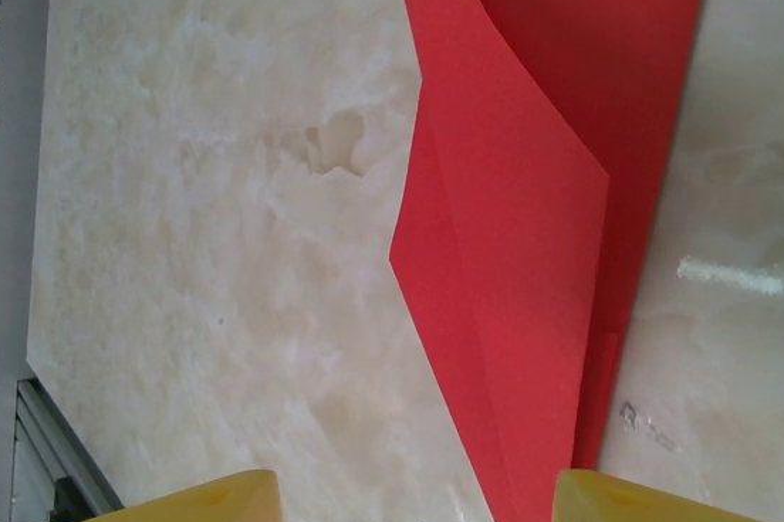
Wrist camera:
the paper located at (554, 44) side relative to gripper (left/right) = Right
the paper along-axis offset from the fingertips = 10 centimetres
Wrist camera up/down from the tool axis toward the paper = Up
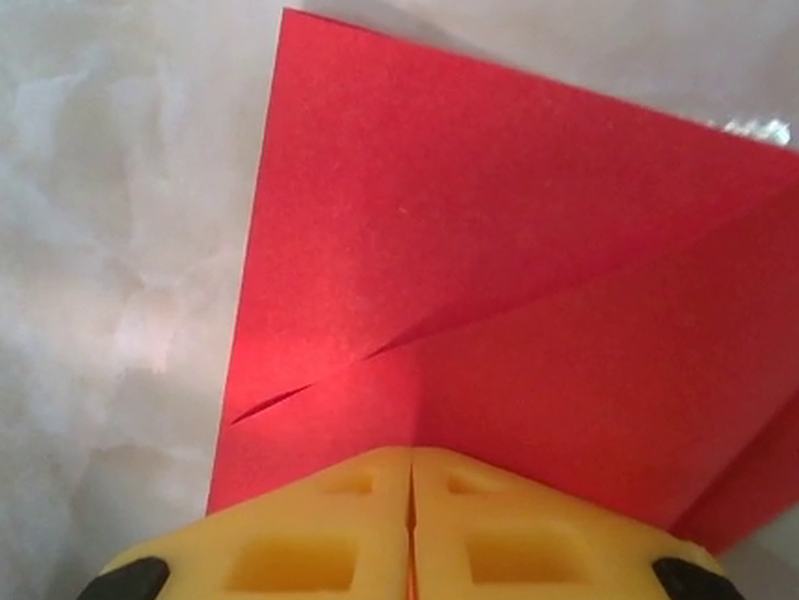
the paper located at (575, 288) side relative to gripper (left/right) = Right
Wrist camera up/down from the tool axis toward the paper located at (575, 288) = Up
